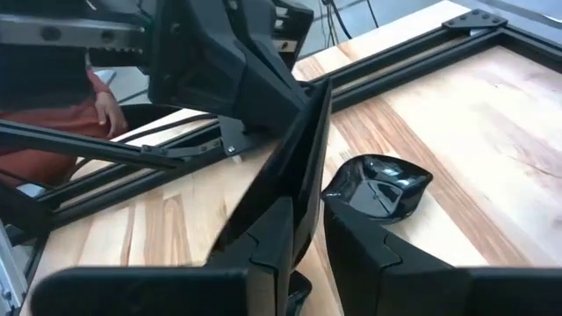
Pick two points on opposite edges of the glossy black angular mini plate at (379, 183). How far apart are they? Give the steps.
Actual size ≈ 8.8 cm
Opposite edges: (339, 169), (418, 202)
Apparent size = √((418 − 339)² + (202 − 169)²) = 86 px
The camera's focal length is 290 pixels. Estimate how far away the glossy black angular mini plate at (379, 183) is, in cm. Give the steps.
Distance = focal length × actual size ÷ apparent size = 290 × 8.8 ÷ 86 = 29.7 cm
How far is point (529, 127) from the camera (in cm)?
32.1
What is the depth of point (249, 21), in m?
0.138
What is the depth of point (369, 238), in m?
0.071
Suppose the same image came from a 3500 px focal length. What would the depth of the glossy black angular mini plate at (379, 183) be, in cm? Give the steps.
Distance = focal length × actual size ÷ apparent size = 3500 × 8.8 ÷ 86 = 358.1 cm
